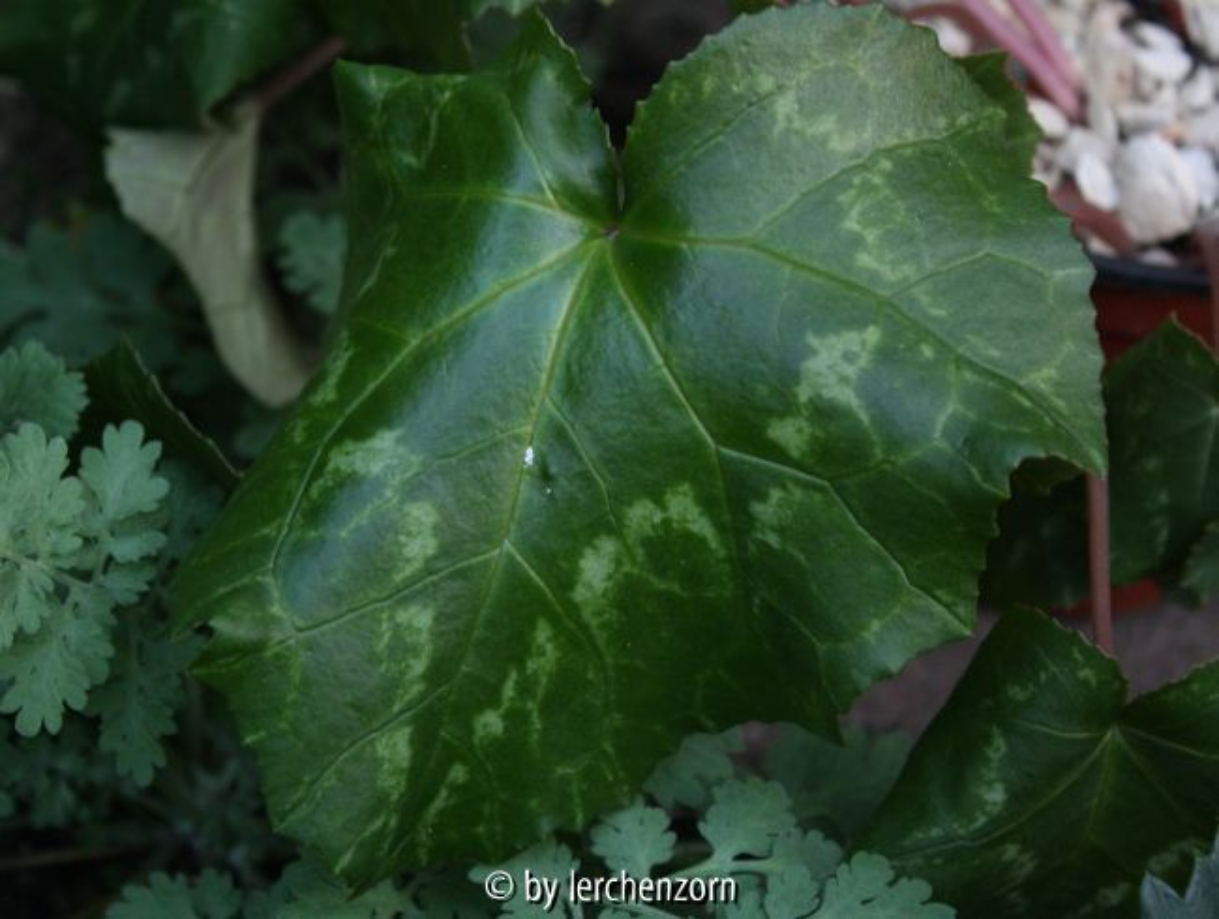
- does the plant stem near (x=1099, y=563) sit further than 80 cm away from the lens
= nope
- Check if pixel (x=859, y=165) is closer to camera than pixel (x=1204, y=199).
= yep
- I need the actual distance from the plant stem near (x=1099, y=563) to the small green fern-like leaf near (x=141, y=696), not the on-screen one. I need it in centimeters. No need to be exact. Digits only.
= 13
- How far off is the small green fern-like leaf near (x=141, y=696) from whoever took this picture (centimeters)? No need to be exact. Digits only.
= 35
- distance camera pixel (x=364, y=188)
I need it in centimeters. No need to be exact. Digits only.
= 36
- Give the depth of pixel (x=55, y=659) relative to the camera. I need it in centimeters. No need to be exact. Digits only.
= 34
